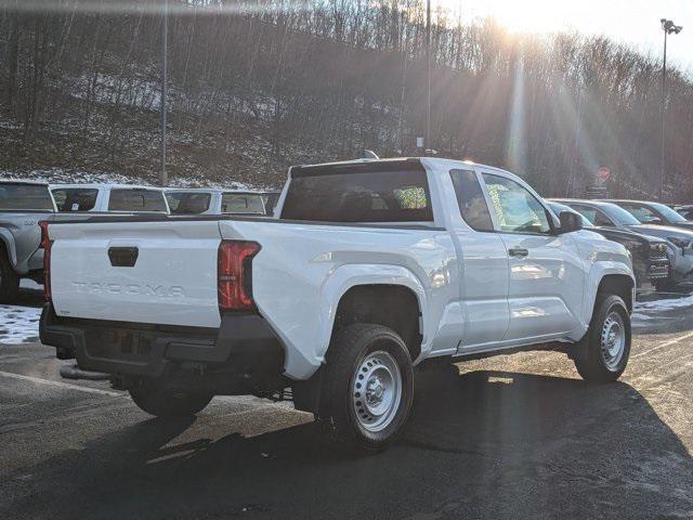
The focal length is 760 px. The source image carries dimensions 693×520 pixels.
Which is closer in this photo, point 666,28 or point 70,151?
point 70,151

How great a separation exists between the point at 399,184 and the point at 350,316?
51.8 inches

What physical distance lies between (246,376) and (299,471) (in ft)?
2.17

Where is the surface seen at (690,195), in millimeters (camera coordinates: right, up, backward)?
(29144, 5462, -64438)

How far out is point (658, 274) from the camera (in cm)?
1407

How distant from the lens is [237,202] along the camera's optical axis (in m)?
15.6

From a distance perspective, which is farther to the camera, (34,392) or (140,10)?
(140,10)

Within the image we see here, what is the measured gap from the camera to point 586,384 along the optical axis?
696 centimetres

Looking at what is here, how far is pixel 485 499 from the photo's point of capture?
393 cm

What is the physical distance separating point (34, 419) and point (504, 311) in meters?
3.55

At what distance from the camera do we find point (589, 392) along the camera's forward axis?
21.6ft

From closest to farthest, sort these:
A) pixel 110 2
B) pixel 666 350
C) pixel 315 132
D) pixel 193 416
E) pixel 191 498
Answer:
pixel 191 498 < pixel 193 416 < pixel 666 350 < pixel 110 2 < pixel 315 132

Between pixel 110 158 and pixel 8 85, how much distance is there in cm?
532

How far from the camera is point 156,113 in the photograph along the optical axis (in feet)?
133

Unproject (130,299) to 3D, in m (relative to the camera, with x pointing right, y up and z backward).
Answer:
(-1.25, -0.23, -4.39)

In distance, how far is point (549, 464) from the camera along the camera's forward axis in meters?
4.54

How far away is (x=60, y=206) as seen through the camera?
13.1 meters

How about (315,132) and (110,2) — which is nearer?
(110,2)

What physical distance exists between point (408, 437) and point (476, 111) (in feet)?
178

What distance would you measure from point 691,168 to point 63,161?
58873mm

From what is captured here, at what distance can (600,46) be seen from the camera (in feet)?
211

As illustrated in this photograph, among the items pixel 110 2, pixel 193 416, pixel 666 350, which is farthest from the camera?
pixel 110 2

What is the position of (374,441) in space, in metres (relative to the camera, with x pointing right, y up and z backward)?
(0.17, -1.11, -4.66)
